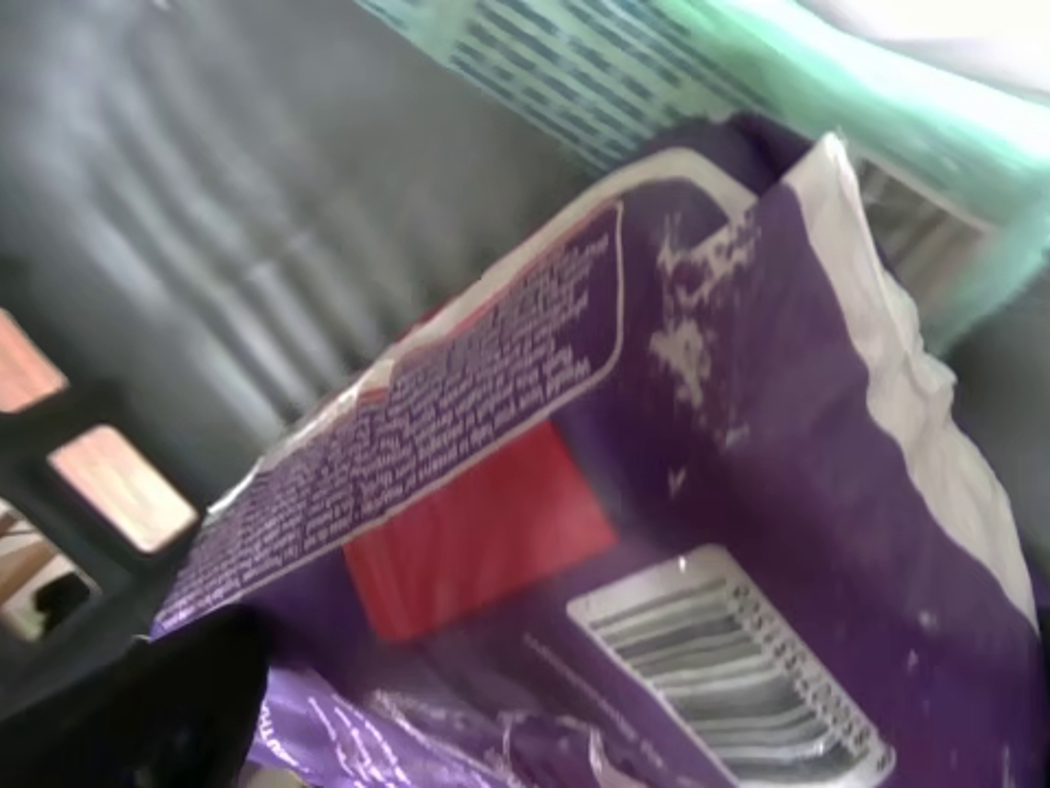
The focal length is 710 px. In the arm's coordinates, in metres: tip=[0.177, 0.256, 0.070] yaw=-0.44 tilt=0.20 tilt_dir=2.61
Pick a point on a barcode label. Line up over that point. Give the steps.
Barcode label: pixel (687, 624)
Where the gripper would land: (617, 648)
Gap right in the picture ≈ 0.011 m
Gap up in the picture ≈ 0.022 m
Picture right, in the arm's axes = (cos(yaw), sin(yaw)) = (cos(-0.44), sin(-0.44)) = (0.905, -0.426)
Picture up, in the arm's axes = (-sin(yaw), cos(yaw)) = (0.426, 0.905)
Move = gap right × picture right + gap up × picture up = 0.011 × (0.905, -0.426) + 0.022 × (0.426, 0.905) = (0.019, 0.015) m
Target = tip + move = (0.177, 0.256) + (0.019, 0.015) = (0.196, 0.271) m
Distance to move = √(0.019² + 0.015²) = 0.024 m
Lined up to begin with (within 0.02 m)? 0.024 ≥ 0.02, so no
